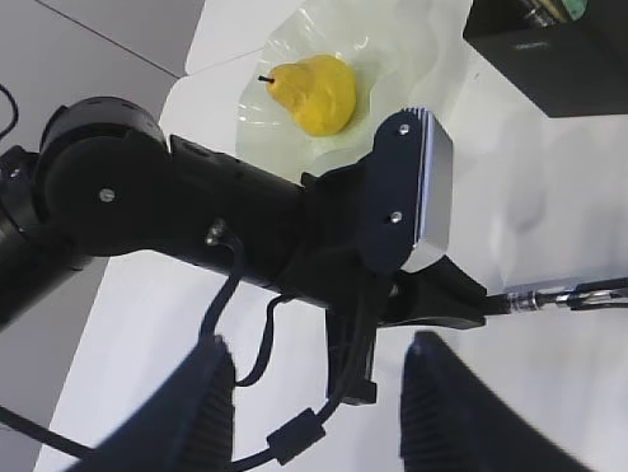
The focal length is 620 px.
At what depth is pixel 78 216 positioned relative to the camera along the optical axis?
287 mm

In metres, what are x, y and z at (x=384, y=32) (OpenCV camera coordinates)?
(0.065, -0.186, 0.566)

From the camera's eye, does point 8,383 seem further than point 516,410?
Yes

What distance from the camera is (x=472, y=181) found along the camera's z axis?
452 mm

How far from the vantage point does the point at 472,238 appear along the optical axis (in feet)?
1.43

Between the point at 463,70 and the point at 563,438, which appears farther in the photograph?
the point at 463,70

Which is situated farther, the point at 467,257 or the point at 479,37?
the point at 467,257

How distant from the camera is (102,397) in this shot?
30.60 inches

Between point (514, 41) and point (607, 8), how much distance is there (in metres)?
0.05

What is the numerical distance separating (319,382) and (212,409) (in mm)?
410

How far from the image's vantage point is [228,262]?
318 mm

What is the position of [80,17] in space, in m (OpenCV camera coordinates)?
(-0.493, -0.463, 1.321)

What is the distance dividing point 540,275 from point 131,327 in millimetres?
545

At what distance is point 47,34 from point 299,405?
3.556 feet

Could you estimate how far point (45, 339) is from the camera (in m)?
1.29

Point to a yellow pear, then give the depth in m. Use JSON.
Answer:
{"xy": [312, 93], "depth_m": 0.546}

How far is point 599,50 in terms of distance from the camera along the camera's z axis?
1.057 ft

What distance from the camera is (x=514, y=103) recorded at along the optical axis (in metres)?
0.45
